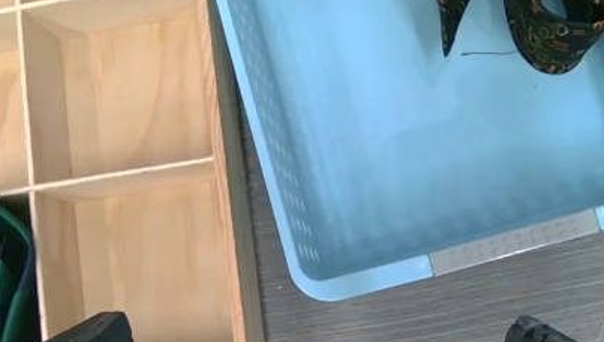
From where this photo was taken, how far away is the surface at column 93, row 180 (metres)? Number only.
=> 0.372
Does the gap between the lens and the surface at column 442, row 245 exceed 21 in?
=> no
